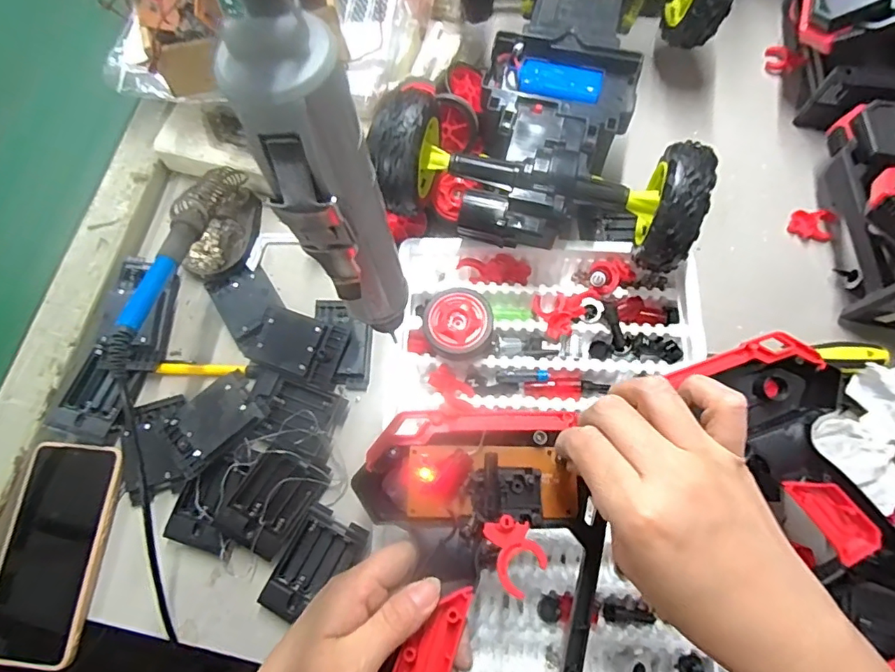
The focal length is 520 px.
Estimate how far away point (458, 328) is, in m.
0.415
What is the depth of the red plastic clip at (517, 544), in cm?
28.1
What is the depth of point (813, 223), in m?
0.469
